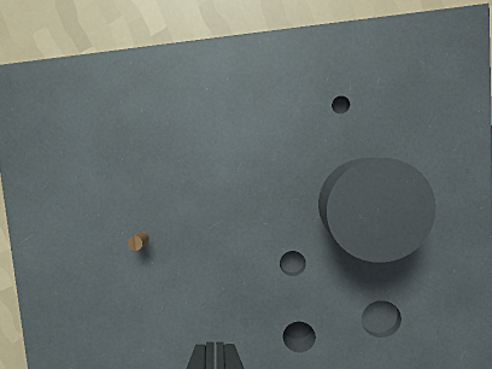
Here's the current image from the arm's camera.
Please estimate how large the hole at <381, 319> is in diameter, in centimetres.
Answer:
1.6
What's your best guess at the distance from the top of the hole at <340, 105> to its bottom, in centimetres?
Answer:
0.7
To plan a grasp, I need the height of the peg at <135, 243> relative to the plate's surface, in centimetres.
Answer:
1.1
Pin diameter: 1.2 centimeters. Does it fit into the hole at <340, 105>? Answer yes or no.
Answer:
no
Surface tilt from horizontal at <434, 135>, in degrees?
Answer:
0
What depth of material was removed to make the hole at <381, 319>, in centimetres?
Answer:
0.6
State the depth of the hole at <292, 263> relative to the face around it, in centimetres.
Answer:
0.7
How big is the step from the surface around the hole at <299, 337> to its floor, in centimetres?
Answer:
1.6
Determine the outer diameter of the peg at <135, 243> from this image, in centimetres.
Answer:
0.6
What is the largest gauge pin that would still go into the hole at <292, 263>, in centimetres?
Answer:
1.1
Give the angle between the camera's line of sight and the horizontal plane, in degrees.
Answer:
86
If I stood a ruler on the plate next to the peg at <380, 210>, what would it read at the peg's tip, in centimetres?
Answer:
2.8
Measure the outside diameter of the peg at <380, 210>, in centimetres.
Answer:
3.7
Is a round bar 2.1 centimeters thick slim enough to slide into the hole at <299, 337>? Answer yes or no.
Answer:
no
